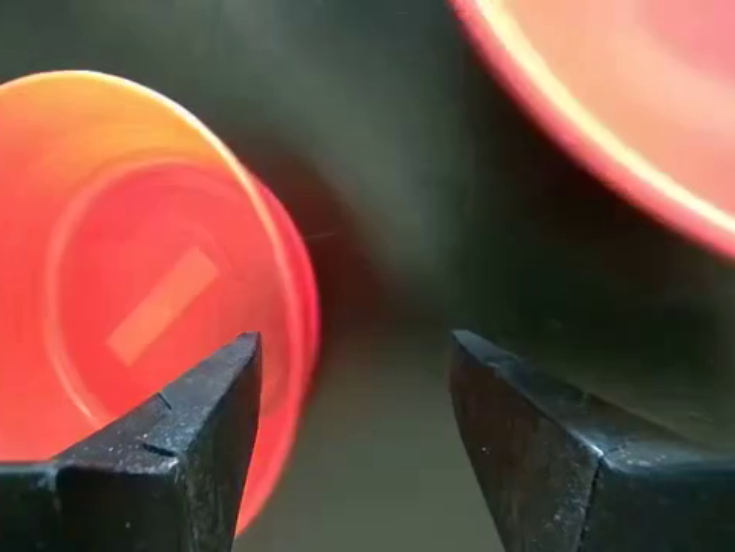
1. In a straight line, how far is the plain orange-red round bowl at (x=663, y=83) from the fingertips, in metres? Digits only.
0.085
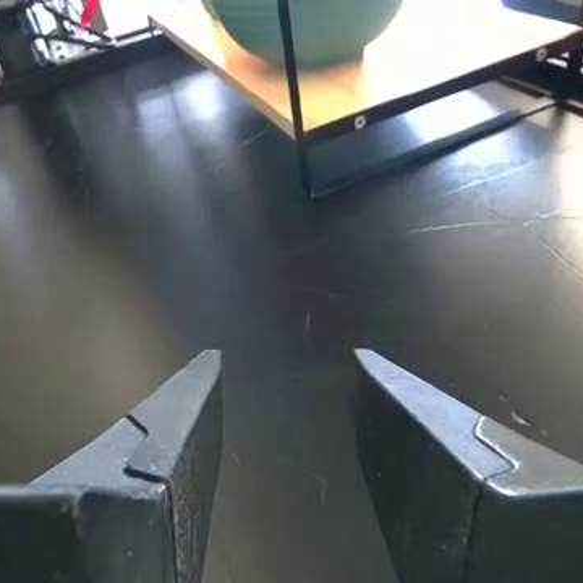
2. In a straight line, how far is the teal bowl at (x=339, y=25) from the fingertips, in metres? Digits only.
0.288
